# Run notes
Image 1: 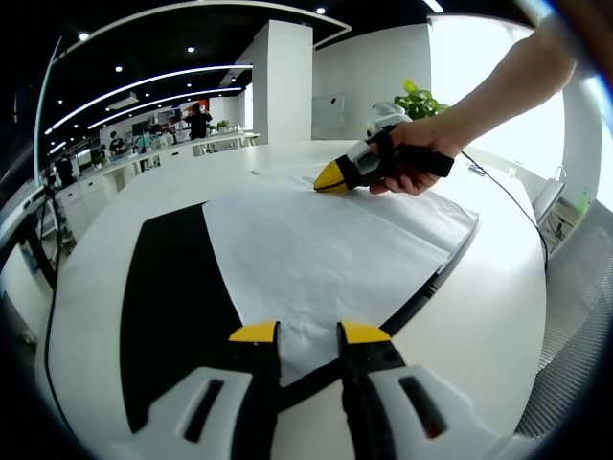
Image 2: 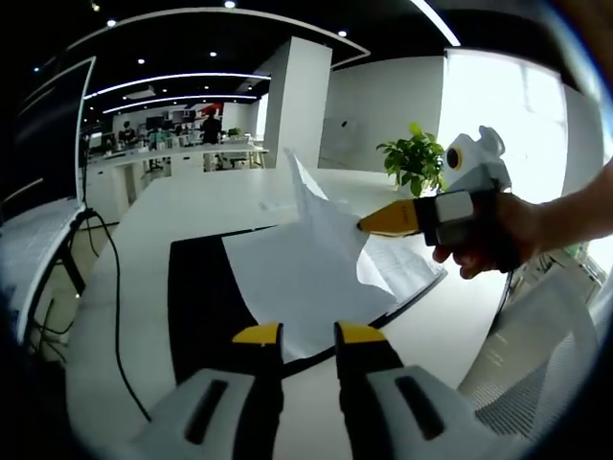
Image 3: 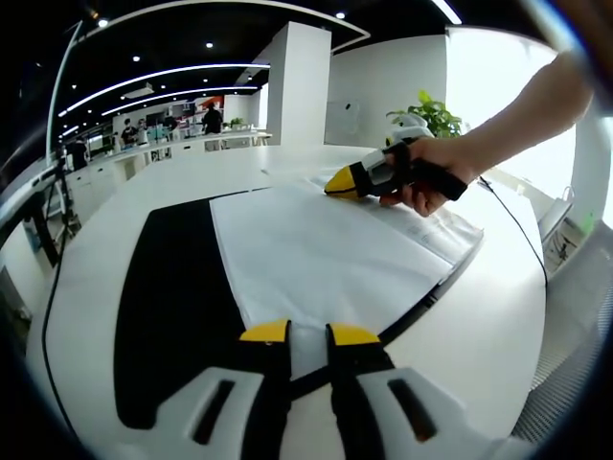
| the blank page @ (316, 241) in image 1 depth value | 20.3 centimetres |
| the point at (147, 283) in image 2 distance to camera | 23.8 centimetres |
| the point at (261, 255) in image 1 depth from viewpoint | 18.6 centimetres |
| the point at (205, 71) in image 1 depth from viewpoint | 383.8 centimetres |
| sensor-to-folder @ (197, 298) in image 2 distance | 24.0 centimetres |
